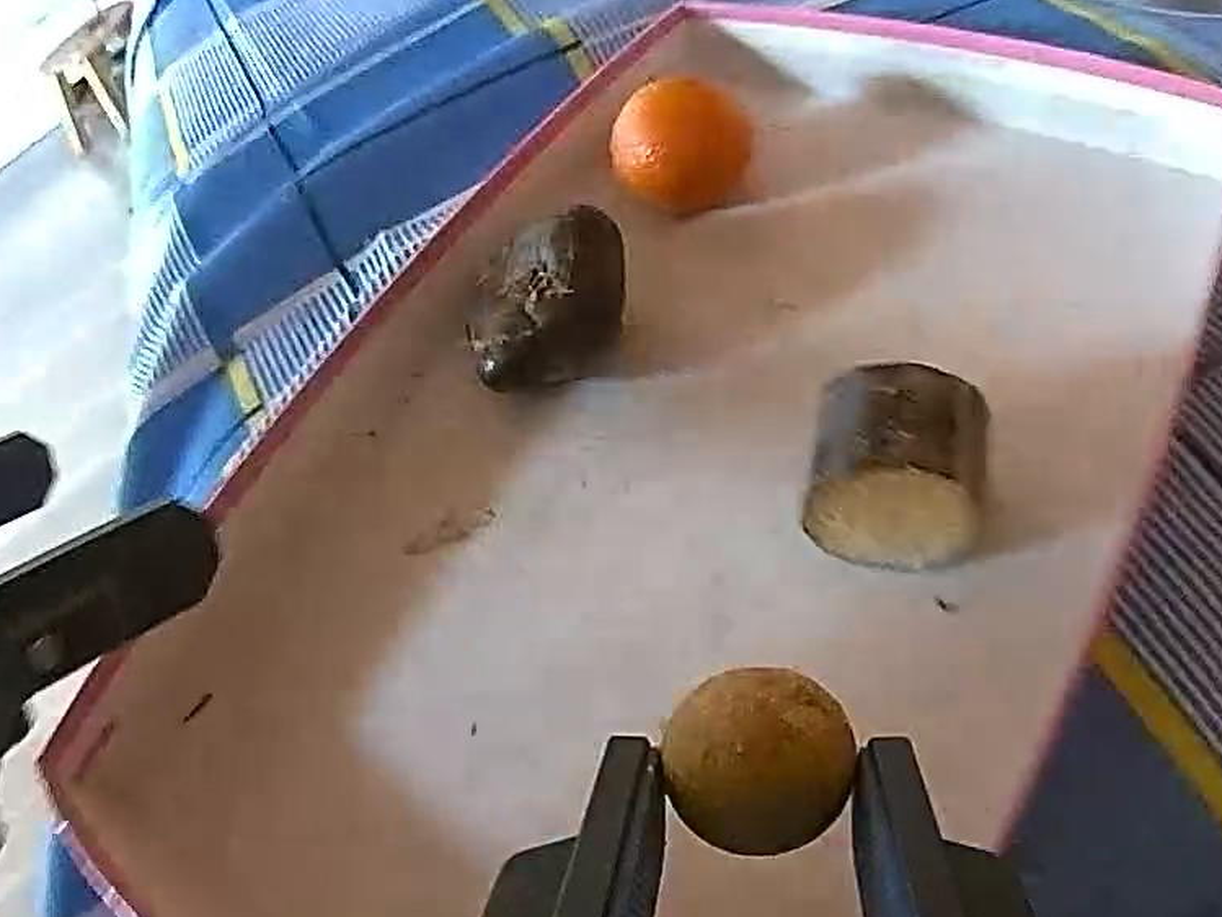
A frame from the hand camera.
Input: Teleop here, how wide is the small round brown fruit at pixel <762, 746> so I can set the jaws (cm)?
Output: 2.3cm
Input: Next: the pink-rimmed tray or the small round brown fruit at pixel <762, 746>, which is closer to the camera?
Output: the small round brown fruit
